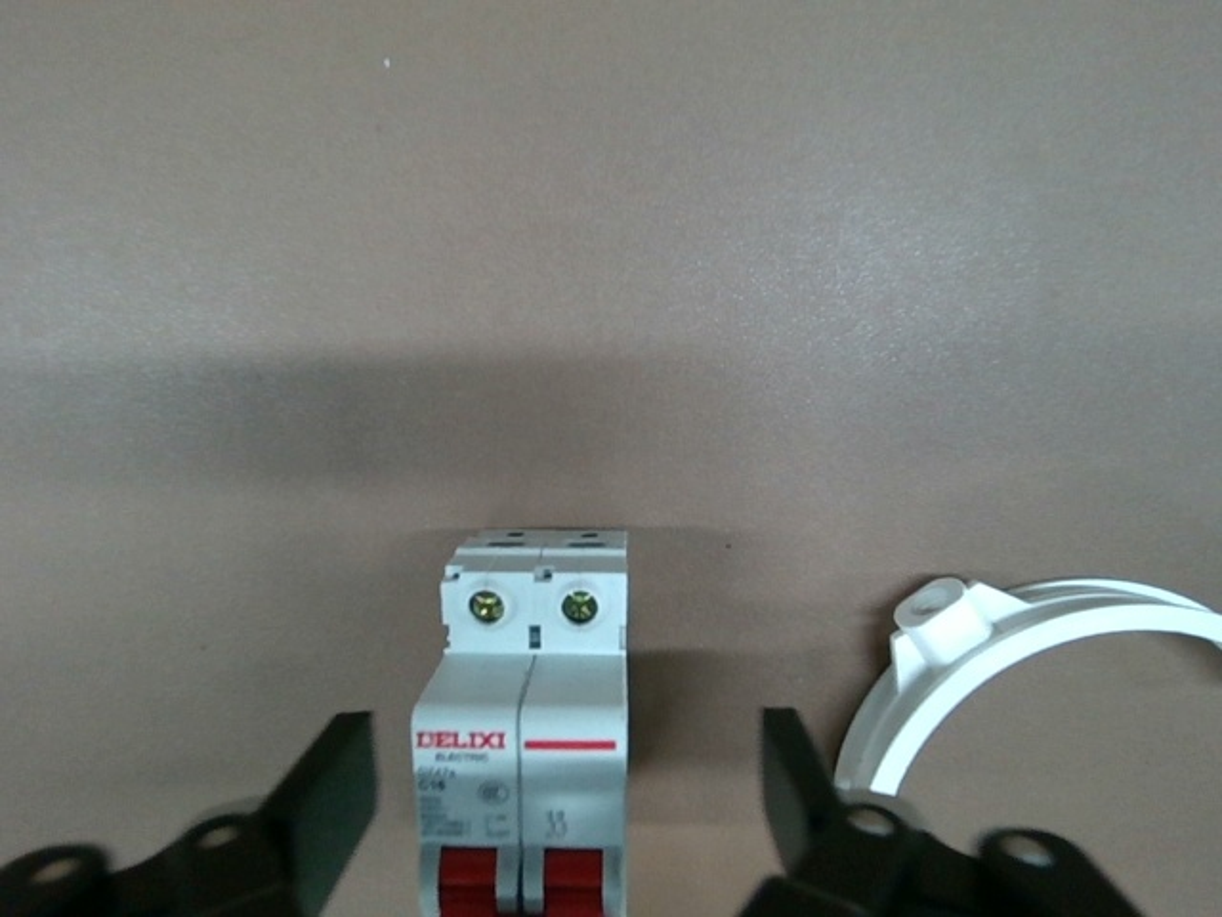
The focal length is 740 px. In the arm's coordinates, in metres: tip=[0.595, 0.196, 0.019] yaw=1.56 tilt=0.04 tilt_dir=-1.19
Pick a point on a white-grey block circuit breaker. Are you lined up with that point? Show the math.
White-grey block circuit breaker: at (526, 767)
Going straight down, the gripper lands at: (566, 730)
Gap right in the image ~ -0.002 m
Gap up in the image ~ 0.016 m (measured in the arm's xy plane; from this camera angle, the point appears below the landing spot)
Image right, in the arm's axes = (cos(yaw), sin(yaw)) = (cos(1.56), sin(1.56)) = (0.011, 1.000)
Image up, in the arm's axes = (-sin(yaw), cos(yaw)) = (-1.000, 0.011)
Move = gap right * image right + gap up * image up = -0.002 * (0.011, 1.000) + 0.016 * (-1.000, 0.011) = (-0.016, -0.002) m
New position = tip + move = (0.595, 0.196) + (-0.016, -0.002) = (0.579, 0.194) m
Length of the move = sqrt((-0.016)**2 + (-0.002)**2) = 0.016 m
Lined up (within 0.02 m)? 0.016 < 0.02, so yes
